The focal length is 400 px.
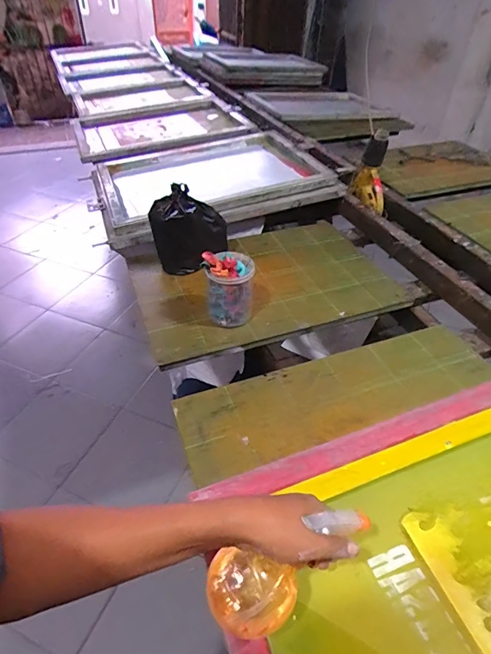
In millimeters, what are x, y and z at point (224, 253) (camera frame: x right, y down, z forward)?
(-42, -144, 790)

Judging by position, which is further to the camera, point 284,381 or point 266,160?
point 266,160

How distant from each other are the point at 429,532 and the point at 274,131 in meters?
1.294

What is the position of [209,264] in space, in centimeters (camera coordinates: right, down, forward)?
(-6.8, -11.7, 75.4)

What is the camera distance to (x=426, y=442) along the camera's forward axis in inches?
22.56

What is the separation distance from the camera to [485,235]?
108.7cm

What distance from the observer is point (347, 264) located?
3.282 ft

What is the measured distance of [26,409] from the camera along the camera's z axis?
5.709 ft

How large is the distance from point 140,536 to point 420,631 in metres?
0.313

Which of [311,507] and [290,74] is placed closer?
[311,507]

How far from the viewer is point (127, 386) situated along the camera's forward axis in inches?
73.14

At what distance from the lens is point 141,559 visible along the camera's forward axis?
36.0 cm

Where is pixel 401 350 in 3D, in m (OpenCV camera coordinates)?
(0.300, 0.044, 0.773)

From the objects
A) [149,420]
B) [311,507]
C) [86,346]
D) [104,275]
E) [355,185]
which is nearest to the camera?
[311,507]

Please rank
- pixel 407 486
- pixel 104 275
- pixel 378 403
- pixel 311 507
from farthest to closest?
pixel 104 275
pixel 378 403
pixel 407 486
pixel 311 507

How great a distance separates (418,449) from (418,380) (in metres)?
0.188

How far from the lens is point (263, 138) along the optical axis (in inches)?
54.33

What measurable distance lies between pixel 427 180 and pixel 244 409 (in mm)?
1114

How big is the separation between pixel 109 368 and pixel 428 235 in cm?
150.5

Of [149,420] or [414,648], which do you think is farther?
[149,420]

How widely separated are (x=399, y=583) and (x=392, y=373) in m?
0.357

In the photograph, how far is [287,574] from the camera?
1.314ft

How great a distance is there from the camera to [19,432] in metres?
1.692
